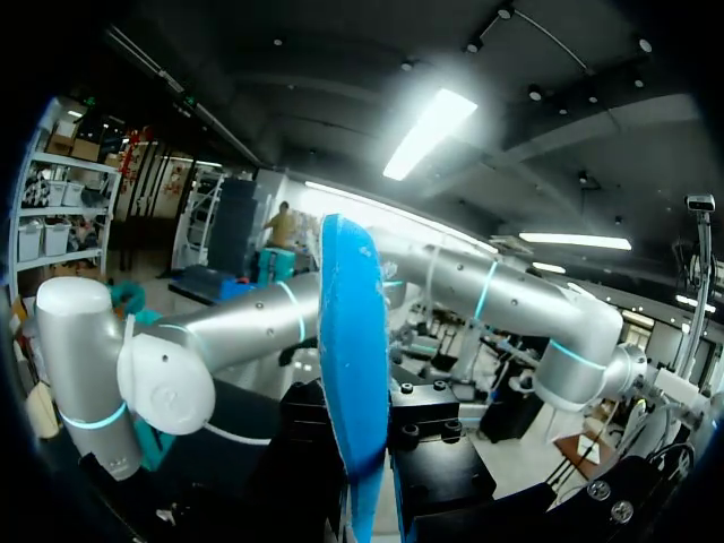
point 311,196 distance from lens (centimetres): 445.4
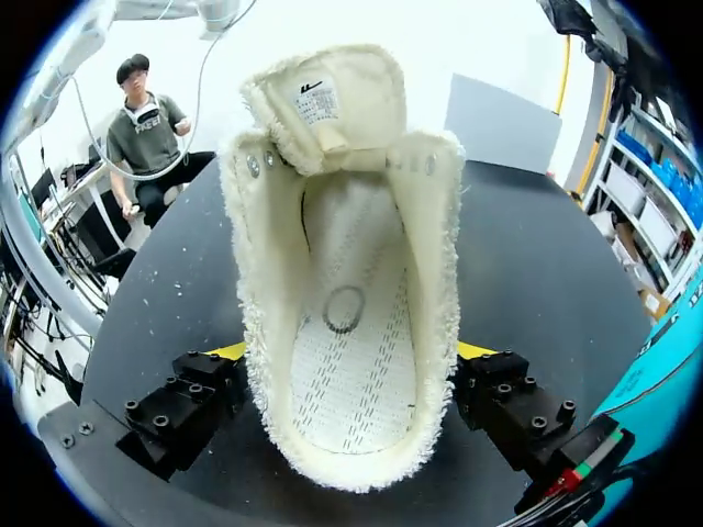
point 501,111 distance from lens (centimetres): 25.6
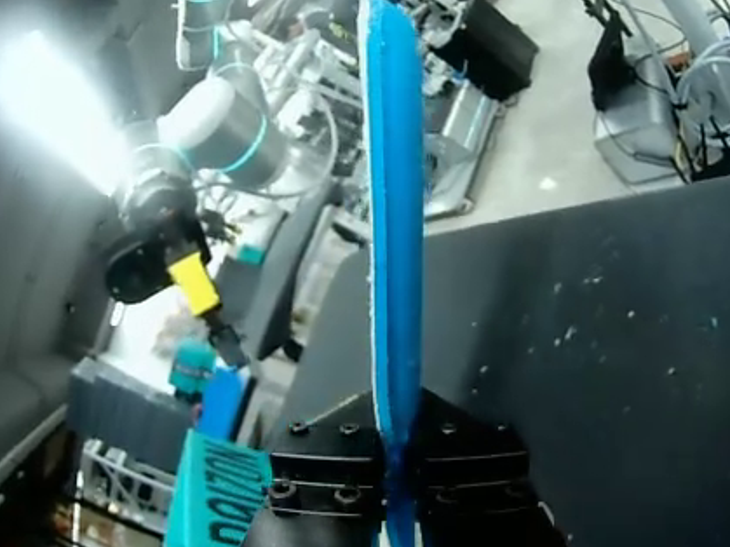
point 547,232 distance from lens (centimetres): 26.2
